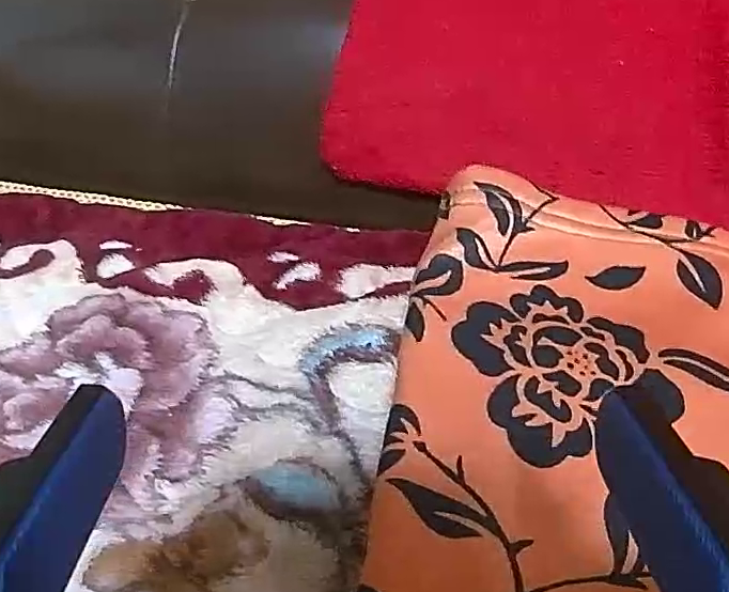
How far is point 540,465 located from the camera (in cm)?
18.3

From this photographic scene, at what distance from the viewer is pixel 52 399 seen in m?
0.25

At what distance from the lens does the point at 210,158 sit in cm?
39.0

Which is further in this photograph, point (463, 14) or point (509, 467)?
point (463, 14)

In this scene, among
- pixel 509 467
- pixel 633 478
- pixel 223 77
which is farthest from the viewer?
pixel 223 77

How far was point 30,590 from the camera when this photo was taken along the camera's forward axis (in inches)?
2.73

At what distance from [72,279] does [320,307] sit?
0.460 ft

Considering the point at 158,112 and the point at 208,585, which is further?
the point at 158,112

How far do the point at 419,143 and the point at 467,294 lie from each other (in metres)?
0.15

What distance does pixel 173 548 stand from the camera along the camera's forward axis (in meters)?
0.20

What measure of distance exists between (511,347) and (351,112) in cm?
19.4

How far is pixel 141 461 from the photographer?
8.95 inches

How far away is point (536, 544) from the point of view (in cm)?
16.5

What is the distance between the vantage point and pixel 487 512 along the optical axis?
0.563 feet

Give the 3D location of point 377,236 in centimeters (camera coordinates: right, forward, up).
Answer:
(0.7, 34.2, 3.1)

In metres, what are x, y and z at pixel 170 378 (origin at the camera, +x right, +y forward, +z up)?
(-0.079, 0.262, -0.035)

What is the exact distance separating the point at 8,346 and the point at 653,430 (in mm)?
285

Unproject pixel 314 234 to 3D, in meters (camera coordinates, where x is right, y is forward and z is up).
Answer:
(-0.026, 0.343, 0.032)

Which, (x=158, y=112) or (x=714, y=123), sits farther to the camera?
(x=158, y=112)

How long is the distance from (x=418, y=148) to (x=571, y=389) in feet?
0.64

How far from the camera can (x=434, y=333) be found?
8.53 inches

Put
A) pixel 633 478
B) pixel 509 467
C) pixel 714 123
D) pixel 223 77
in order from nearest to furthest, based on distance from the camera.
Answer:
pixel 633 478 < pixel 509 467 < pixel 714 123 < pixel 223 77

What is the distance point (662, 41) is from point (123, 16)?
1.156ft
